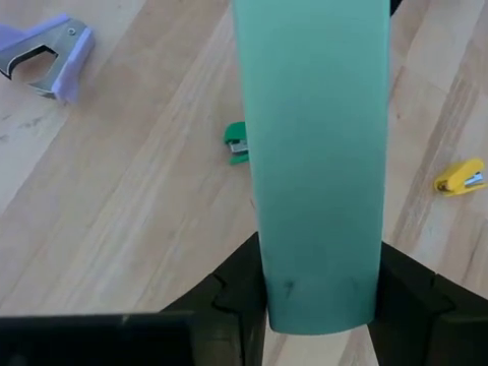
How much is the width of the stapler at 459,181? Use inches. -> 0.9 inches
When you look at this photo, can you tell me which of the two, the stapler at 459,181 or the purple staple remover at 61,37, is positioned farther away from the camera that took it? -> the stapler
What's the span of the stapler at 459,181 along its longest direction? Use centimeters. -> 3.7 centimeters
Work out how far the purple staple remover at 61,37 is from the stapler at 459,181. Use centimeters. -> 28.7 centimeters
